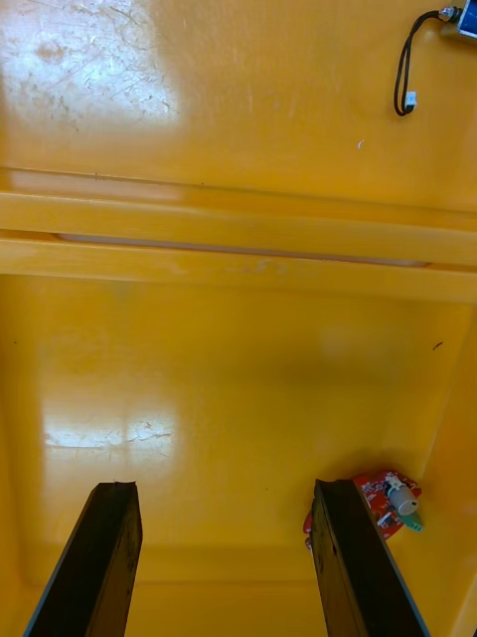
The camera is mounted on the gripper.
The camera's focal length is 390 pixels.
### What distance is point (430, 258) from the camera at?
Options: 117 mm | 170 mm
170 mm

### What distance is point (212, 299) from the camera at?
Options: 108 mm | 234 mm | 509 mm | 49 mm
234 mm

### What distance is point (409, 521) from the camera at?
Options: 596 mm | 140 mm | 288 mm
288 mm

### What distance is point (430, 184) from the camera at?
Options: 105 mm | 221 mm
221 mm

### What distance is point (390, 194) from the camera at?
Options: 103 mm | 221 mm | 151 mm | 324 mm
221 mm

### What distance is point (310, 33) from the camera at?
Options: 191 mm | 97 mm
191 mm

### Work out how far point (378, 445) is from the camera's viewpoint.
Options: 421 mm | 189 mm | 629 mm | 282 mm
282 mm

